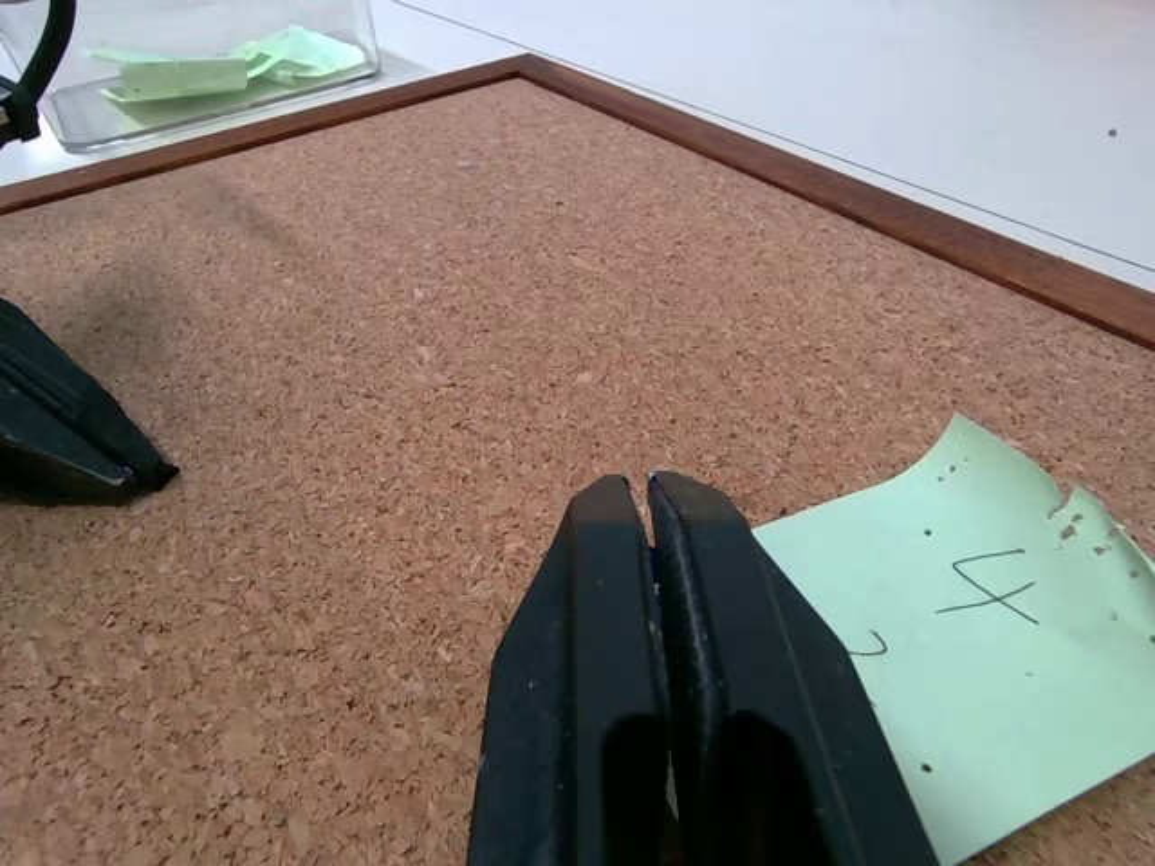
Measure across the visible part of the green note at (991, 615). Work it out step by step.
Physical span: about 5.2 cm
Edges: (908, 469), (1089, 788)
Span in pixels = sqrt((1089 - 908)^2 + (788 - 469)^2) = 367 px
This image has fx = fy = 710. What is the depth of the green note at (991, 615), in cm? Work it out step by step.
Depth = focal length * physical span / span in pixels = 710 * 5.2 / 367 = 10.1 cm
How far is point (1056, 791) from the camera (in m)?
0.085
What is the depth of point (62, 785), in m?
0.090
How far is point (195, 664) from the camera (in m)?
0.102
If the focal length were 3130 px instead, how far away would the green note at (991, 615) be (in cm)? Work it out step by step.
Depth = focal length * physical span / span in pixels = 3130 * 5.2 / 367 = 44.3 cm
